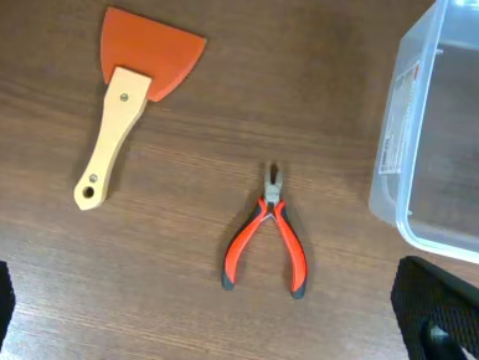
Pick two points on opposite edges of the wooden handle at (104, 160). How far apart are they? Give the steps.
Actual span ≈ 12.6 cm
Opposite edges: (89, 209), (134, 72)
Span in pixels = √((134 - 89)² + (209 - 72)²) = 144 px
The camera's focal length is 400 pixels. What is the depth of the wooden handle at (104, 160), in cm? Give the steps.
Distance from the camera = focal length · actual span / span in pixels = 400 · 12.6 / 144 = 35.0 cm
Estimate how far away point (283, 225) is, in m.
0.340
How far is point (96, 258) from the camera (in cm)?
36.2
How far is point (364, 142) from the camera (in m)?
0.352
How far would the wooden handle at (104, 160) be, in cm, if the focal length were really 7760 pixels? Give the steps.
Distance from the camera = focal length · actual span / span in pixels = 7760 · 12.6 / 144 = 679.0 cm
